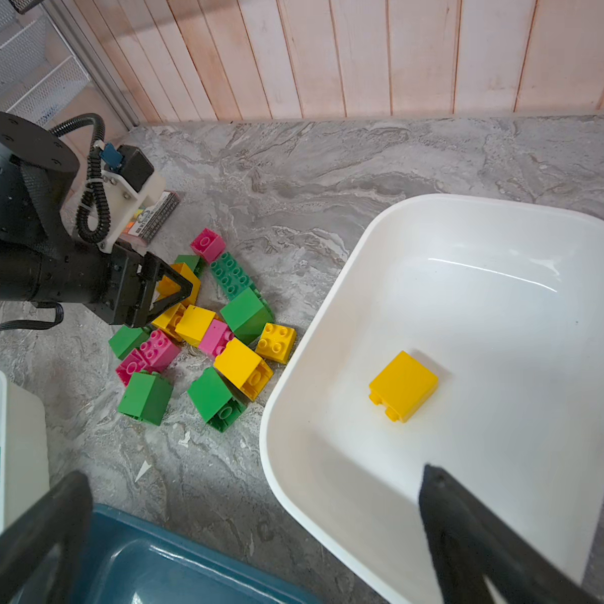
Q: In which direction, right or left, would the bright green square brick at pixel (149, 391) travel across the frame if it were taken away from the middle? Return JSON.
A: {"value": "left"}
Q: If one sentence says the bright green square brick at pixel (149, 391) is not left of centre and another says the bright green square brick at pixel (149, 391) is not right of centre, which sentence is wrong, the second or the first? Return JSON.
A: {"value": "the first"}
